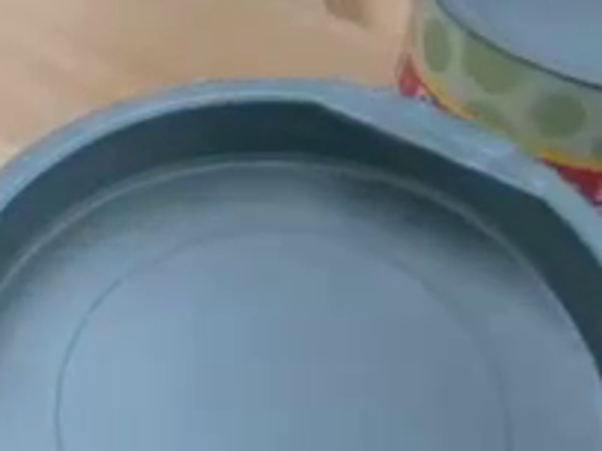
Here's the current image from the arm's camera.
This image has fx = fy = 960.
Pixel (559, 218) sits 8.8 cm from the camera.
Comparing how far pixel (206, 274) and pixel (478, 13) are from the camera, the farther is pixel (478, 13).
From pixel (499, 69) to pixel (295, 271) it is 7.7 cm.
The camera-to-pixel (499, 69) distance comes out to 15.5 cm.
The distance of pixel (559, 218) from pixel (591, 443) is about 2.0 cm.
